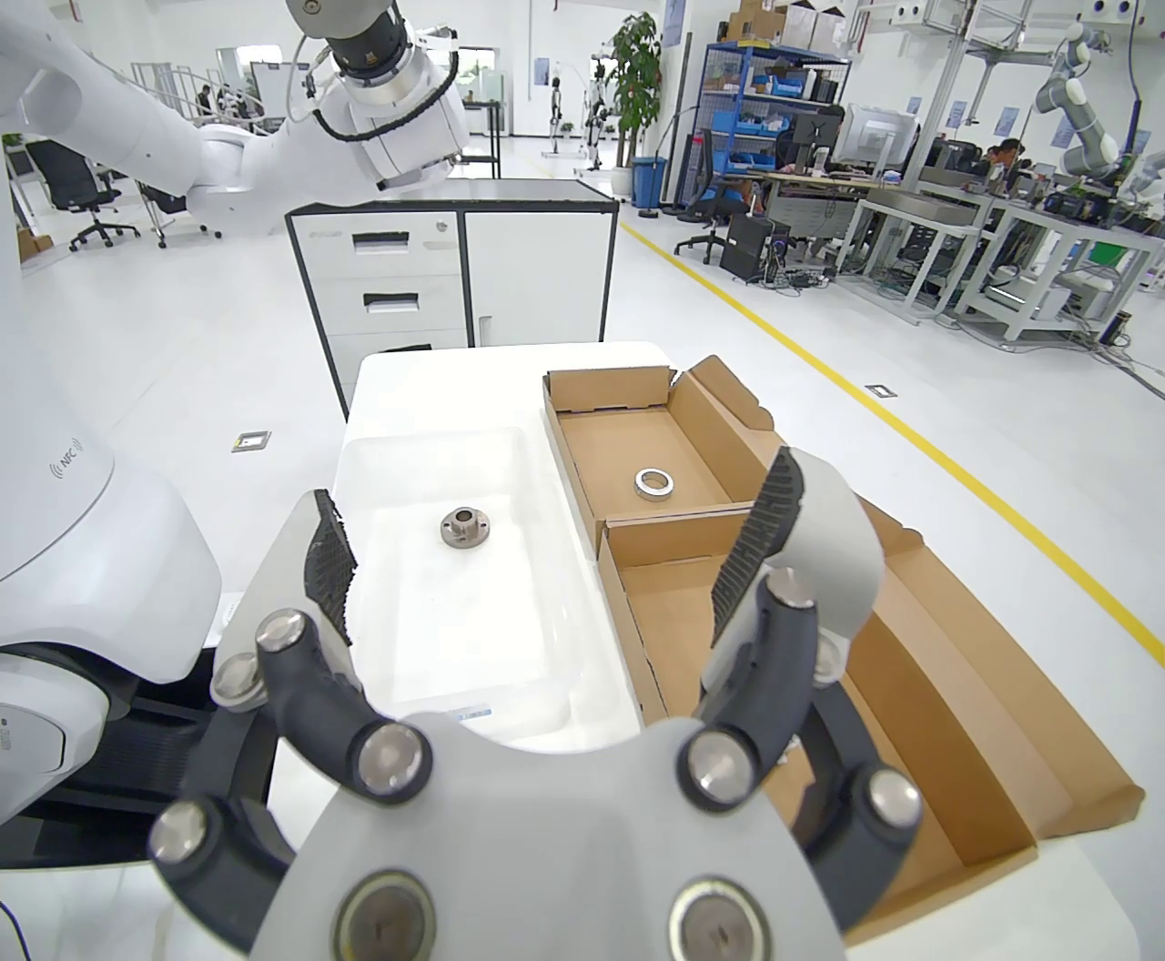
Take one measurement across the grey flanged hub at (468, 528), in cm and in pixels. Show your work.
Physical span ≈ 5.5 cm
Endpoints: (440, 528), (490, 528)
Span in the image = 490 - 440 = 50 px
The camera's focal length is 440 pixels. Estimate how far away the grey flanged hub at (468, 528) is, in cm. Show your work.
Depth = focal length · physical span / span in the image = 440 · 5.5 / 50 = 48.4 cm
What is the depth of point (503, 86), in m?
4.998
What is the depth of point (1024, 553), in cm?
141.6
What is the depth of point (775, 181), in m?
3.434
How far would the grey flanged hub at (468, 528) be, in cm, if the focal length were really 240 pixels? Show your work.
Depth = focal length · physical span / span in the image = 240 · 5.5 / 50 = 26.4 cm
